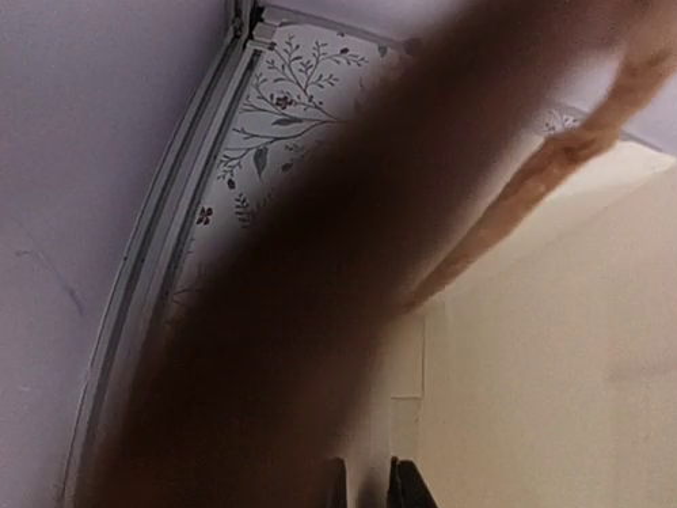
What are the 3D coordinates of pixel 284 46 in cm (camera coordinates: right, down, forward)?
(-5.7, -21.0, 43.9)

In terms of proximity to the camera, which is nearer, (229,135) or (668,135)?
(229,135)

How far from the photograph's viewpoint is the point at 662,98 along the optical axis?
0.433 metres

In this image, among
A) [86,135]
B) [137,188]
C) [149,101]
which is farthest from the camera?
[137,188]

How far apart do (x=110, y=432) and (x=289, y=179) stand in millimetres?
261

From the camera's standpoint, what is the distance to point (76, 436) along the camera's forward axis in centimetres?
32.1

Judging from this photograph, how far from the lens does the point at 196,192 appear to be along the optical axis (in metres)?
0.381

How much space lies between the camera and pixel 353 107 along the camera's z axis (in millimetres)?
429

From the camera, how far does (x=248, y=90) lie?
418 millimetres

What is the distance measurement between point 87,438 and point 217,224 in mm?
211

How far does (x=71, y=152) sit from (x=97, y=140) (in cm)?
3.2

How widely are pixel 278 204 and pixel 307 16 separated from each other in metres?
0.234

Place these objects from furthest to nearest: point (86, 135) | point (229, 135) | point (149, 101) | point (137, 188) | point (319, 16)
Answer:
point (319, 16)
point (229, 135)
point (137, 188)
point (149, 101)
point (86, 135)

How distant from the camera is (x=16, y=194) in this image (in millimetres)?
207

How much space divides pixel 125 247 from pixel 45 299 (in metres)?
0.123

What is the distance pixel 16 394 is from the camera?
237 mm

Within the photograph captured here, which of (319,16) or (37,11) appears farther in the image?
(319,16)

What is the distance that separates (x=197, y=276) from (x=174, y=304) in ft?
0.096

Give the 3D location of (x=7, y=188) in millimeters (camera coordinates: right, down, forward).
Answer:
(-171, -33, 196)

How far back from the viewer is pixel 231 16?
0.452m

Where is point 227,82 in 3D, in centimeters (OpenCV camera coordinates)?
(-11.1, -16.8, 42.6)

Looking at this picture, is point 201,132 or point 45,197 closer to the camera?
point 45,197

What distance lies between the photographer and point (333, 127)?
0.420 meters
